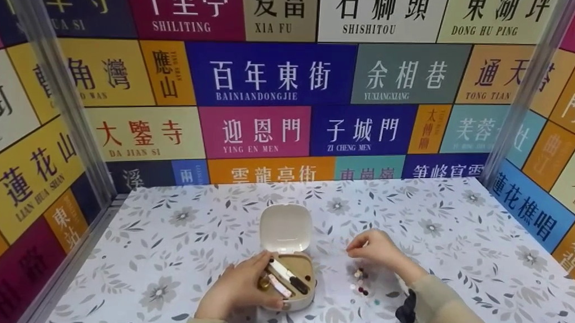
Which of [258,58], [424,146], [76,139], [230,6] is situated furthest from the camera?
[424,146]

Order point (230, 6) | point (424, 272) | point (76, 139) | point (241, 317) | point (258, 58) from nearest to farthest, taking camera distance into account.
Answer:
point (424, 272), point (241, 317), point (230, 6), point (258, 58), point (76, 139)

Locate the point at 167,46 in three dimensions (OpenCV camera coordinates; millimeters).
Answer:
(-277, -268, 701)

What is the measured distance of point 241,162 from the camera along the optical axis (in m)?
0.90

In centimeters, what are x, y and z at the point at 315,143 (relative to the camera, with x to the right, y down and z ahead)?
(8.5, -5.3, 87.4)

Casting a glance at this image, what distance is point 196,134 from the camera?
33.17 inches

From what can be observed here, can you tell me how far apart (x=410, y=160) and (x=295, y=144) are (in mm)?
376

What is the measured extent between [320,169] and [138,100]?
0.54 meters

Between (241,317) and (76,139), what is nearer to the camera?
(241,317)

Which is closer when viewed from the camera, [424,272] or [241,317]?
[424,272]

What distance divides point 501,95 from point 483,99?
0.169ft

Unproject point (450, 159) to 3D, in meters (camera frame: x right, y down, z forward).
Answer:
(0.535, -0.008, 0.926)

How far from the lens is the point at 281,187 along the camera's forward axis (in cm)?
90.5

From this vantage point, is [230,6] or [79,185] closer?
[230,6]

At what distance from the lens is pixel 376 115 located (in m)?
0.83

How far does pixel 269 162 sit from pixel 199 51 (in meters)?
0.36

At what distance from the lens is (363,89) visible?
30.61 inches

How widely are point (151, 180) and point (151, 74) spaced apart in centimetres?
32.8

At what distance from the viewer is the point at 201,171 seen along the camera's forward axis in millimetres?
901

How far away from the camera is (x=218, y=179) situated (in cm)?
91.9

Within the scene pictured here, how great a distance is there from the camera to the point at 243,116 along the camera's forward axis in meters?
0.82

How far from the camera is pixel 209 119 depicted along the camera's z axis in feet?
2.69

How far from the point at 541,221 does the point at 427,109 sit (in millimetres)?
433
